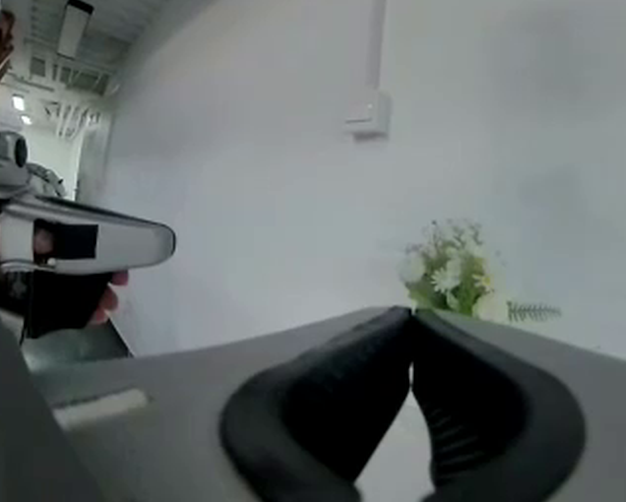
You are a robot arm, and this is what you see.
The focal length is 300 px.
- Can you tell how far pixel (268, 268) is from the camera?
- Approx. 82.2 cm.
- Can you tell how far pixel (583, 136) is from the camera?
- Approx. 29.2 cm.
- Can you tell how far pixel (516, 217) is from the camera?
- Approx. 38.7 cm.
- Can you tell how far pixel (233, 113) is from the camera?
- Approx. 94.9 cm.
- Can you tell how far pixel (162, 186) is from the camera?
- Approx. 139.5 cm.
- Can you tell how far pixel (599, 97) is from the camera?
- Approx. 26.1 cm.
